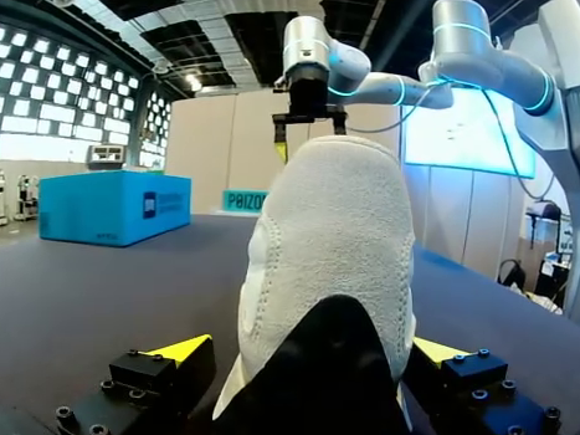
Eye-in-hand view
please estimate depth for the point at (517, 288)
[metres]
Depth: 1.59 m.

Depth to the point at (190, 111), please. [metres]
It's 2.51 m away.

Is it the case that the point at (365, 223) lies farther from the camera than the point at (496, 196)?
no

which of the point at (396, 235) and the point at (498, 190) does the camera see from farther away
It's the point at (498, 190).

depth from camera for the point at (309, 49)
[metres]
The depth is 0.45 m.

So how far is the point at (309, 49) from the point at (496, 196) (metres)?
Just about 2.56 m.

